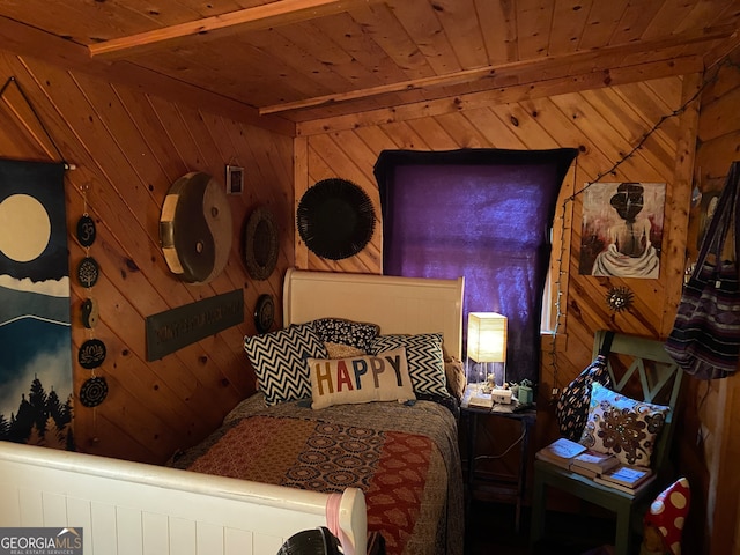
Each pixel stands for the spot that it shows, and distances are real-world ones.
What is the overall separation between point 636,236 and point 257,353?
83.0 inches

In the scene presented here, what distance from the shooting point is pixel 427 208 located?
10.6 ft

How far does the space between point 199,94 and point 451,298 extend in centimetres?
169

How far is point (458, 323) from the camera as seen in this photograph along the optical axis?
3.11m

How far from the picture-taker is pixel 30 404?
5.35ft

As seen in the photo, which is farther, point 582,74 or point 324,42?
point 582,74

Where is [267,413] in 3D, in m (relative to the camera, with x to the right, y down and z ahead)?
(-0.49, 0.65, 2.59)

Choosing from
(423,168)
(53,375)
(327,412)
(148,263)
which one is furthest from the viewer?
(423,168)

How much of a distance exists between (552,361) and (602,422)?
0.55m

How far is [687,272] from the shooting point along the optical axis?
2756 millimetres

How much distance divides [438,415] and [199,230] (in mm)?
1397

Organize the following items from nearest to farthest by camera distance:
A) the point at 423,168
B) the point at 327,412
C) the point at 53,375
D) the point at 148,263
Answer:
the point at 53,375 < the point at 148,263 < the point at 327,412 < the point at 423,168

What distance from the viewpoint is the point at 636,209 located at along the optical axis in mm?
2930

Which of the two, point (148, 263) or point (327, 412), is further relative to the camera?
point (327, 412)

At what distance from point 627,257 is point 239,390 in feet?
7.26

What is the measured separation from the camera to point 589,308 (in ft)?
10.0

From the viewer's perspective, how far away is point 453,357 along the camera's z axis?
313 cm

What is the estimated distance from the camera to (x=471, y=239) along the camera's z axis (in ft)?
10.4

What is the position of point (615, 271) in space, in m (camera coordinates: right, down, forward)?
(1.35, -0.04, 2.99)

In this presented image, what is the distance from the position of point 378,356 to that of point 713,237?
1583 millimetres

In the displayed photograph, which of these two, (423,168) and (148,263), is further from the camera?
(423,168)

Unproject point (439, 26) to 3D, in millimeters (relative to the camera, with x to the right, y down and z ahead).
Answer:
(244, -877, 1895)

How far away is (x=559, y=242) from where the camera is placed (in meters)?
3.07
